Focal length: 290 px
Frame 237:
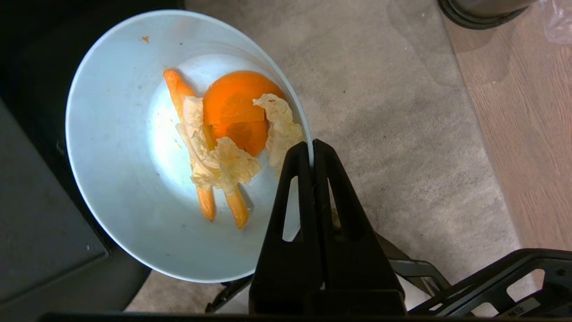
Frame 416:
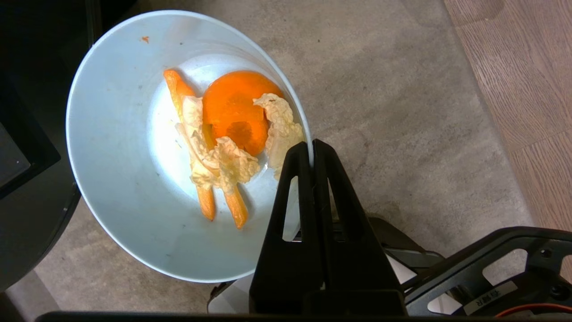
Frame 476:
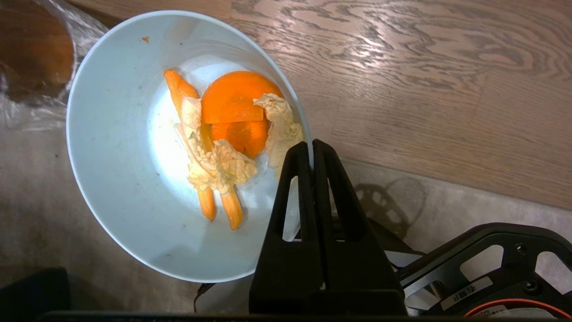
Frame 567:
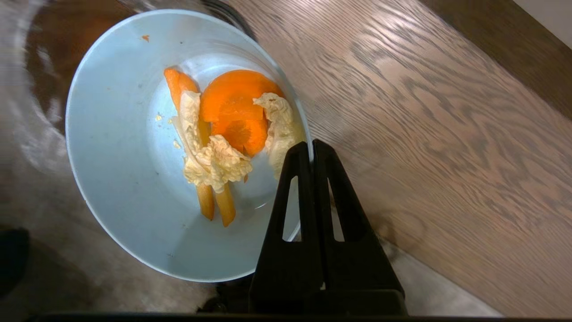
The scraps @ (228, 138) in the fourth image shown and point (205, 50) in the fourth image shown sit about 4.7 centimetres from each other.
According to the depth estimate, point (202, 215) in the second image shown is 16.8 centimetres from the camera.
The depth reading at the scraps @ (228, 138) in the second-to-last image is 14.9 centimetres.
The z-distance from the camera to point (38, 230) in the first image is 33.2 centimetres.
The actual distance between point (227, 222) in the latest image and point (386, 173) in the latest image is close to 51.4 centimetres.
